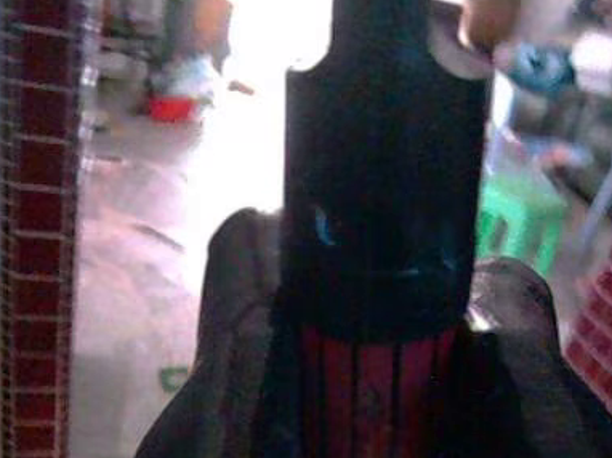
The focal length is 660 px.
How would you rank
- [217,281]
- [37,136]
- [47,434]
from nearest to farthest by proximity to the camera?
[217,281] < [37,136] < [47,434]

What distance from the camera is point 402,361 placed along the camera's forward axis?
0.076m

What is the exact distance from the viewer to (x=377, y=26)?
0.063 m

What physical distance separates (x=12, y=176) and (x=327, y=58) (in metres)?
0.606

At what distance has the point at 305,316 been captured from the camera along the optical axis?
7.6 centimetres

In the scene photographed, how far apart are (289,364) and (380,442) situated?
1.9cm

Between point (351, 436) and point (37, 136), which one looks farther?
point (37, 136)

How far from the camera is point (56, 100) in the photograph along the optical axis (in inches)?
23.16

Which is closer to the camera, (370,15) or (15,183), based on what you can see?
(370,15)

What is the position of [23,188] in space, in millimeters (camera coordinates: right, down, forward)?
(-261, -37, 612)

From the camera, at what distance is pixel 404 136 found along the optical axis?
0.065m

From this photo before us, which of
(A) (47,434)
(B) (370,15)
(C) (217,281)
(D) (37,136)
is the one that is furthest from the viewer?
(A) (47,434)

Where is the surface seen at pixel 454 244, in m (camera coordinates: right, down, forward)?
(0.016, 0.002, 0.071)

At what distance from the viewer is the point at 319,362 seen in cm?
7.7

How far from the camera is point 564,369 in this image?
0.072m

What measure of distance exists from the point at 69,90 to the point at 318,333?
569mm

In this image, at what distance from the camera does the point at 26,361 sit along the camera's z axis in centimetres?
68.9

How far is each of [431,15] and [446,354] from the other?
39 mm

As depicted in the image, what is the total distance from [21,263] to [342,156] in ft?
2.106

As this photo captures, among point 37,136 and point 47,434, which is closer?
point 37,136

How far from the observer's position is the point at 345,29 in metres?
0.064

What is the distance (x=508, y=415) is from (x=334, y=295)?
0.022m

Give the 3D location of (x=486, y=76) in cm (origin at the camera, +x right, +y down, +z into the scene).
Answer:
(1.8, -1.5, 6.6)
